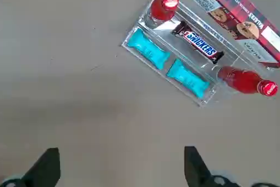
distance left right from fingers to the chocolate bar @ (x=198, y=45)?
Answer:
right: 0.165 m
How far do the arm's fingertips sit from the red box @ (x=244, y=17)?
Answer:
0.355 m
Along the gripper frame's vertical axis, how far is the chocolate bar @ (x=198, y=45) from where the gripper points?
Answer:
up: 0.081 m
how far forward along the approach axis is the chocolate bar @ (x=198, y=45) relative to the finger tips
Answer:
0.392 m
